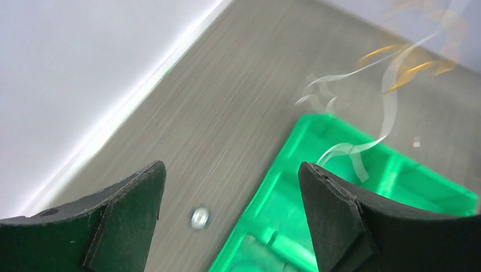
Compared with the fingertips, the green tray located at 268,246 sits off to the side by 4.4 centimeters to the right.
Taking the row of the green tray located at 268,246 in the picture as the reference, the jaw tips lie above it.
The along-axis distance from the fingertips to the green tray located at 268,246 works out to 2.6 centimeters.
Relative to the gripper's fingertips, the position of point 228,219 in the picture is lower.
